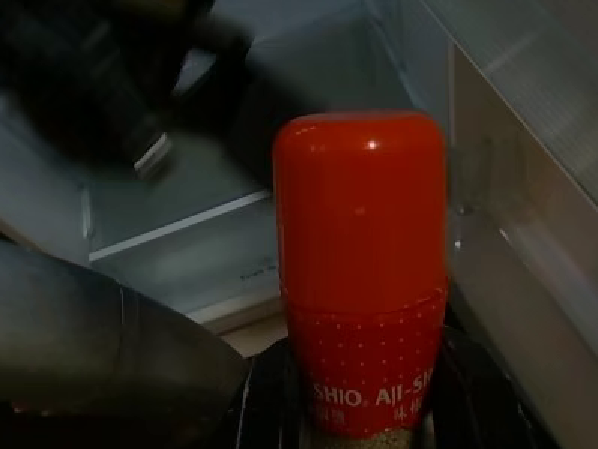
<question>Okay, point (272, 379) versus point (26, 47): which one's closer to the camera?</question>
<answer>Point (272, 379).</answer>
<question>In this image, is point (108, 93) over 8 cm away from the camera? Answer yes or no.</question>
<answer>Yes.</answer>
<question>Judging from the image, how far is point (108, 93) from point (30, 174)?</question>
<answer>52.9 cm.</answer>
<question>Please report the distance between the lens and point (63, 203).</question>
<answer>67.9 cm.</answer>
<question>How far into the scene is point (475, 362), counting from the camera?</question>
<answer>8.6 cm.</answer>
